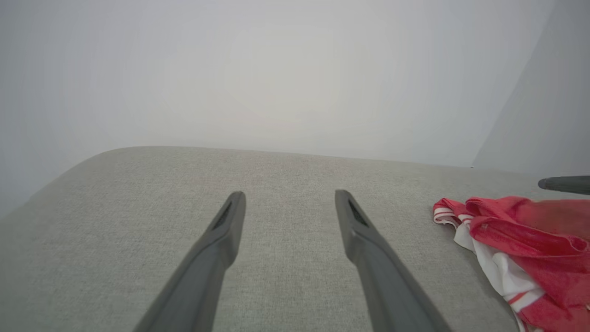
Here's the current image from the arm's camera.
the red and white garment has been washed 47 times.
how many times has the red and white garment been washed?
47 times
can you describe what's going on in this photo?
two dark grey gripper fingers reach out over a flat grey surface with a plain pale wall behind it. a crumpled red and white piece of clothing lies at the right side, and the tip of something dark pokes in from the right edge just above it.
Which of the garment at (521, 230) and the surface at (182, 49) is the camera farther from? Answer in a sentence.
Of the garment at (521, 230) and the surface at (182, 49), the one sitting further away is the surface at (182, 49).
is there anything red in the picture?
yes, there is
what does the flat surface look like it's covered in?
it looks like it's covered in a woven grey fabric.
